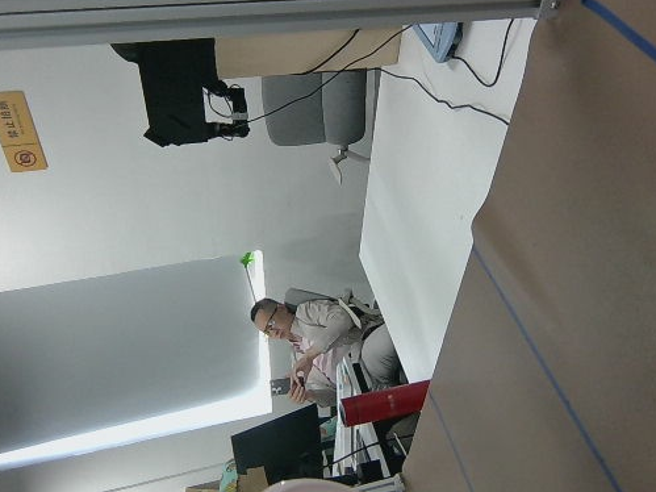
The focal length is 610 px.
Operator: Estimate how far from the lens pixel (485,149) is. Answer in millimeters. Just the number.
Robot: 1006
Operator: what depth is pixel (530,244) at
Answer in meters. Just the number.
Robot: 0.721
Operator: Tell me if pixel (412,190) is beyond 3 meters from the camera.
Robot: No.
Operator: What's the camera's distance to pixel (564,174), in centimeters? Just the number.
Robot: 63.3
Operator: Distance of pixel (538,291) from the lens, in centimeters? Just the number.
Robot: 72.3
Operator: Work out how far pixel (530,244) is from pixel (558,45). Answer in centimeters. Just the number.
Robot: 23.4
